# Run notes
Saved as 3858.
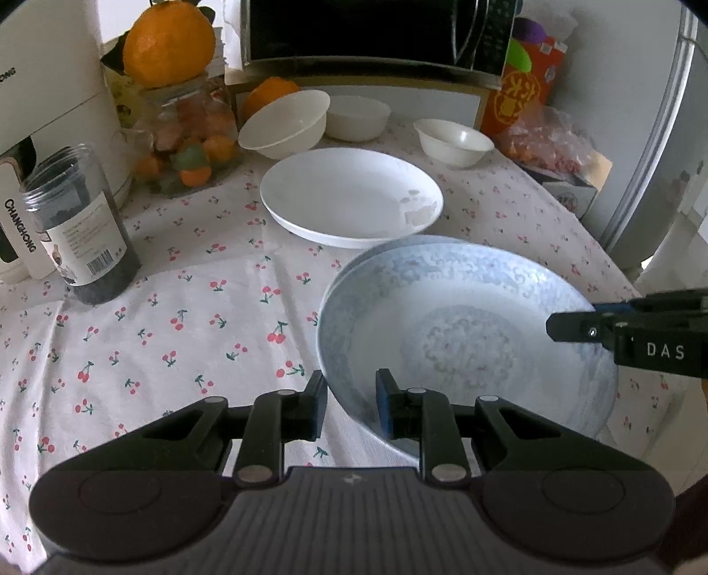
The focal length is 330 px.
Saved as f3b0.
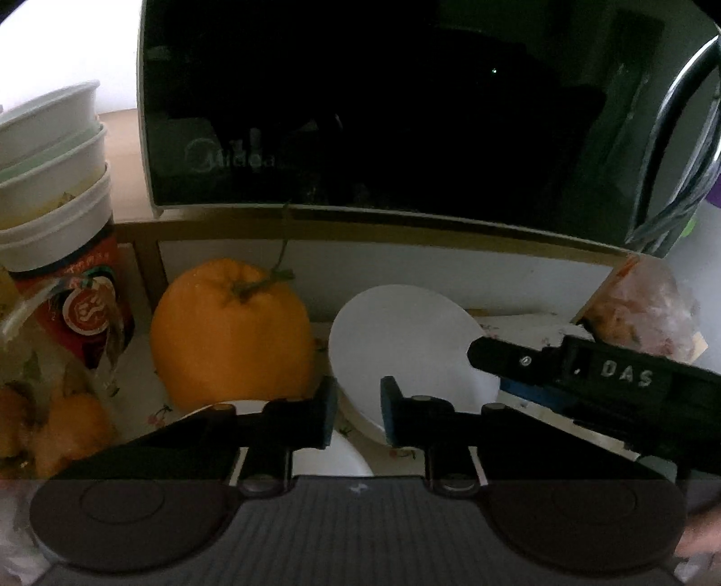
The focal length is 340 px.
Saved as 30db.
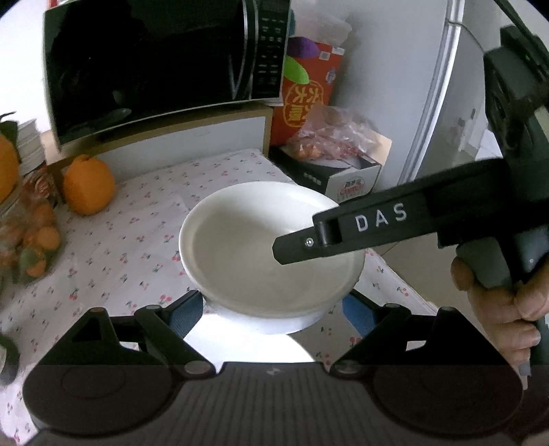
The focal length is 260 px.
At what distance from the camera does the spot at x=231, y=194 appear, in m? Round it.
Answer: 0.18 metres
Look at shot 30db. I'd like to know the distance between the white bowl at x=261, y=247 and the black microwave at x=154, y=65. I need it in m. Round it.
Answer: 0.36 metres
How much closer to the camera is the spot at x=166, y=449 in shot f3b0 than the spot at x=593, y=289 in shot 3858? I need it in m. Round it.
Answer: 0.21 metres
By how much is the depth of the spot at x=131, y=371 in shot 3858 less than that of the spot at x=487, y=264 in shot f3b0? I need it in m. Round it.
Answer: 0.11 metres
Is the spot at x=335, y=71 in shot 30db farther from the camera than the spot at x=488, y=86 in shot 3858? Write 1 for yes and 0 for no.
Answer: 1
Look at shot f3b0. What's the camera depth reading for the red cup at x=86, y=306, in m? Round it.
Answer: 0.14 metres
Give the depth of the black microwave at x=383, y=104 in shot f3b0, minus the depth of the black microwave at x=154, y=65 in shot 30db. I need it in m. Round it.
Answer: -0.17 metres
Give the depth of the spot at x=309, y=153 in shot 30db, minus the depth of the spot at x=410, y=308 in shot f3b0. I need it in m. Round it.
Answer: 0.47 metres
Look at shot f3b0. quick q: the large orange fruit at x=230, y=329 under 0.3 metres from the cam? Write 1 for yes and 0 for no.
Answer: 1
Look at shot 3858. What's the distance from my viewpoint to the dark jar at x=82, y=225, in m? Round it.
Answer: 0.17 metres
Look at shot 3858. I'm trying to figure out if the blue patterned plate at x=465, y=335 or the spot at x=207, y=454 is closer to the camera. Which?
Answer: the spot at x=207, y=454
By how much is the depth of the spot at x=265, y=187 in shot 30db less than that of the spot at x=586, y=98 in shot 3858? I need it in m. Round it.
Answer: 0.40 metres
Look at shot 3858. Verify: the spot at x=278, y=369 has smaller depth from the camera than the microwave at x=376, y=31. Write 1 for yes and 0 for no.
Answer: 1
